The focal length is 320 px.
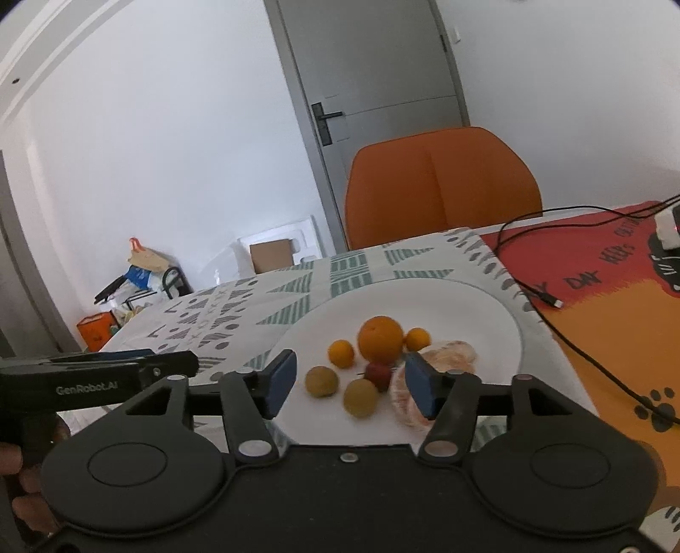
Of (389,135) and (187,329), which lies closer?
(187,329)

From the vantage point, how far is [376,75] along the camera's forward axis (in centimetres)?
137.9

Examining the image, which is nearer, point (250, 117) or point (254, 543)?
point (254, 543)

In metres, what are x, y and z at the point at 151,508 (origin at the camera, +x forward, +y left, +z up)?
(0.034, 0.032, -0.037)

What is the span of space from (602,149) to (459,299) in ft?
2.457

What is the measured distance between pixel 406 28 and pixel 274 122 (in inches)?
34.75

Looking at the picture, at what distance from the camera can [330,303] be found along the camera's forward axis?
321 millimetres

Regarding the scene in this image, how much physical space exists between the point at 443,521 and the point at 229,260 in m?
1.744

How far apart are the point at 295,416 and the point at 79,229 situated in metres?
2.523

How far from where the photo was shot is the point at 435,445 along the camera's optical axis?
58 mm

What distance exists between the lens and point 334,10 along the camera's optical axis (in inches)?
47.52

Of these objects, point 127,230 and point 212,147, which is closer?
point 212,147

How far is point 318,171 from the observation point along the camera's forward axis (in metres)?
1.603

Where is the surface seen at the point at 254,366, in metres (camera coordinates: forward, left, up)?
(0.314, 0.099, -0.089)

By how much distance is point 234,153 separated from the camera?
155.9 centimetres

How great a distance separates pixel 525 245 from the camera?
41.0 cm

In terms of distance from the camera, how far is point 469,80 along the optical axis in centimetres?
126.2

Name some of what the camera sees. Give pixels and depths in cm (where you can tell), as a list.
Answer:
- small dark red fruit (377, 374): 23.6 cm
- big orange (379, 339): 25.5 cm
- black cable (584, 354)
- white plate (489, 306): 25.0 cm
